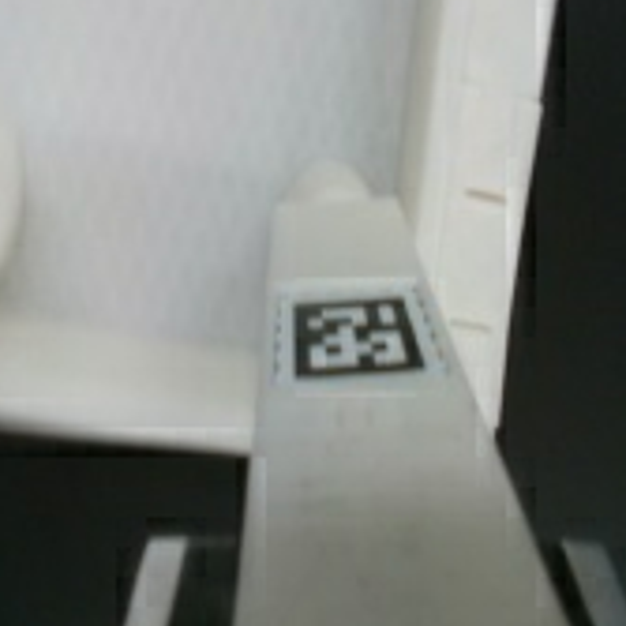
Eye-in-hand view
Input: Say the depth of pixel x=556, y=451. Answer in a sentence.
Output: Pixel x=556, y=451 sits 20 centimetres from the camera.
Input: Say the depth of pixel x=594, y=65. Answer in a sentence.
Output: Pixel x=594, y=65 sits 18 centimetres from the camera.
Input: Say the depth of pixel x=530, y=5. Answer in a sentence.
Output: Pixel x=530, y=5 sits 14 centimetres from the camera.
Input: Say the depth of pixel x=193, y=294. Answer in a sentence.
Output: Pixel x=193, y=294 sits 18 centimetres from the camera.
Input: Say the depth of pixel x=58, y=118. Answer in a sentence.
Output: Pixel x=58, y=118 sits 17 centimetres from the camera.
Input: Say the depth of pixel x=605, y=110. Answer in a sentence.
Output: Pixel x=605, y=110 sits 18 centimetres from the camera.
